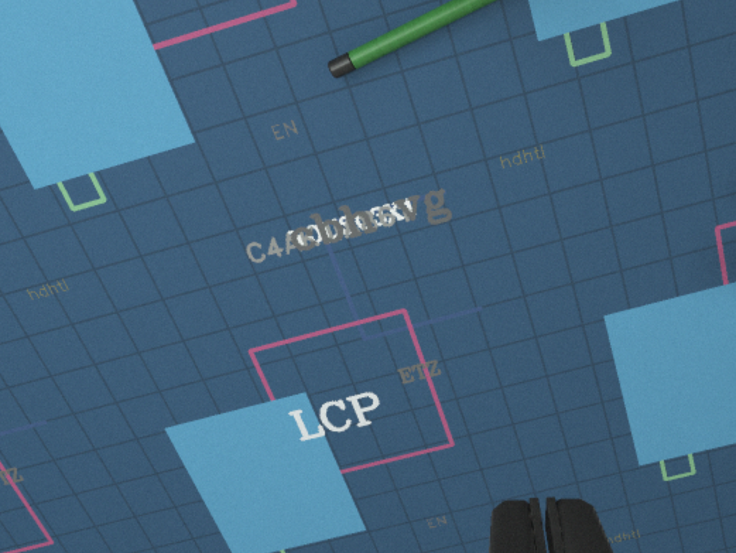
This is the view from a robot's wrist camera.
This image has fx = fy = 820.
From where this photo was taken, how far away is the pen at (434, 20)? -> 45.2 cm.
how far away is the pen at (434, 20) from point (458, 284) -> 17.1 cm.
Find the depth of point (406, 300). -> 54.3 cm.
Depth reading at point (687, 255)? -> 51.2 cm.
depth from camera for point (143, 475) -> 62.4 cm.
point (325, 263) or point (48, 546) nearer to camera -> Point (325, 263).
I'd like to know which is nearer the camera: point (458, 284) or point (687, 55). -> Point (687, 55).
